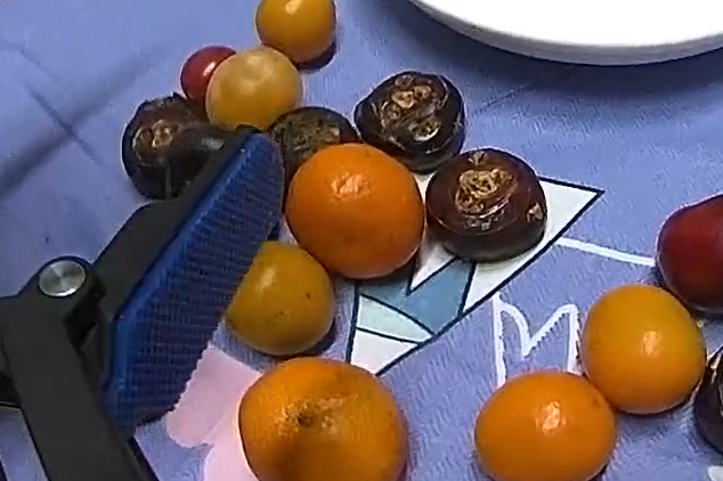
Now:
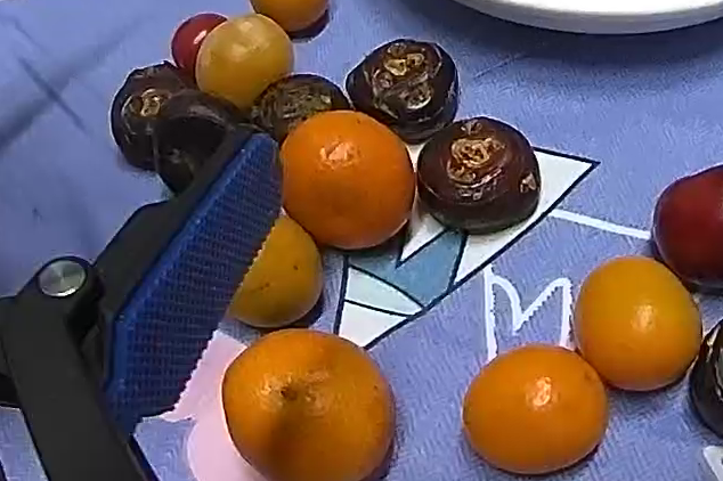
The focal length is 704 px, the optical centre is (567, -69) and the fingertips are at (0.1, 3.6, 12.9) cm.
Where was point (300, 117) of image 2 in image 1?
[310, 150]
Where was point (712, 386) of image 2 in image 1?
[716, 409]
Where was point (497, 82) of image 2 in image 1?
[503, 113]
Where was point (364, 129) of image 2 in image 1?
[373, 161]
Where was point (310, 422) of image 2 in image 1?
[325, 447]
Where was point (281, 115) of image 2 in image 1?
[291, 148]
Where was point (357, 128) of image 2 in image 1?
[366, 160]
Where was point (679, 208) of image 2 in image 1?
[682, 236]
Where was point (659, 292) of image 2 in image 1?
[664, 317]
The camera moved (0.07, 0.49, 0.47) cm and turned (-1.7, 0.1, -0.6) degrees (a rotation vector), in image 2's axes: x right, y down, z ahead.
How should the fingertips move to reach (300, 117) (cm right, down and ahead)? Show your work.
Same point in image 1: (310, 150)
Lens distortion: too large to triangulate
Estimated depth ~ 22.5 cm
Right of the camera ~ -9.2 cm
Down from the camera ~ 6.5 cm
From the fingertips = (right, down, depth) - fingertips = (-9.2, 6.5, 22.5) - (0.1, 3.6, 12.9) = (-9.3, 2.9, 9.6) cm
Would closing now pinch that exact spot? no
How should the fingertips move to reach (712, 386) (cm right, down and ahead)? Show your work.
Same point in image 1: (716, 409)
Lens distortion: too large to triangulate
Estimated depth ~ 15.3 cm
Right of the camera ~ 3.8 cm
Down from the camera ~ 11.9 cm
From the fingertips = (right, down, depth) - fingertips = (3.8, 11.9, 15.3) - (0.1, 3.6, 12.9) = (3.7, 8.3, 2.4) cm
Would closing now pinch that exact spot? no
